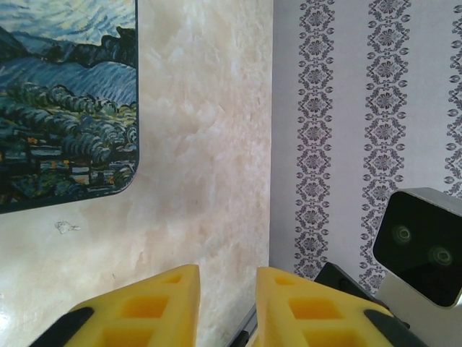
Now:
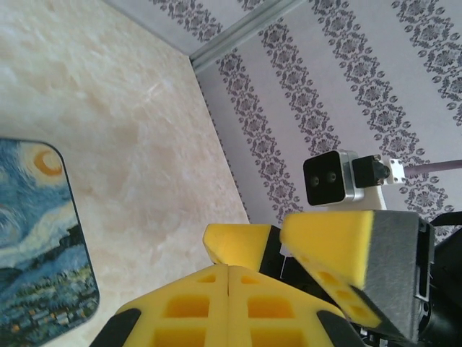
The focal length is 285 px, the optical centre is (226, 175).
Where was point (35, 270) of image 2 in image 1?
[52, 66]
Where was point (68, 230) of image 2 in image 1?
[119, 29]
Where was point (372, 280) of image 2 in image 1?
out of view
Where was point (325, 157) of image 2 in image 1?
moved
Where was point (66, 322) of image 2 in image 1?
[85, 183]
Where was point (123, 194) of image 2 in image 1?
[168, 50]
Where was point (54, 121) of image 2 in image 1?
out of view
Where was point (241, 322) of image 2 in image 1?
on the gripper
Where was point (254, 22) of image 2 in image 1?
out of view
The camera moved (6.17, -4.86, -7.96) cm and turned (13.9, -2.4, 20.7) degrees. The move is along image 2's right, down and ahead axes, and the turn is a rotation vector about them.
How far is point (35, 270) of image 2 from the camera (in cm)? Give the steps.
In image 1: (52, 66)
Lens distortion: small
With the camera's turn undone = (52, 66) rotated by (-13.9, 2.4, -20.7) degrees = (60, 201)
Parallax in y = 201 - 270 = -69 px
Pixels from centre = 201 - 175 = 26 px
Depth = (focal length * move down - pixels from centre * move ahead) / parallax = (285 * (-4.86) - 26 * (-7.96)) / (-69) = (-1385.1 - (-206.96)) / (-69) = -1178.14 / (-69) = 17.1 cm
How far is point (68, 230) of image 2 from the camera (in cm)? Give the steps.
In image 1: (119, 29)
Lens distortion: small
With the camera's turn undone = (119, 29) rotated by (-13.9, 2.4, -20.7) degrees = (110, 148)
Parallax in y = 148 - 230 = -82 px
Pixels from centre = 148 - 175 = -27 px
Depth = (focal length * move down - pixels from centre * move ahead) / parallax = (285 * (-4.86) - (-27) * (-7.96)) / (-82) = (-1385.1 - 214.92) / (-82) = -1600.02 / (-82) = 19.5 cm
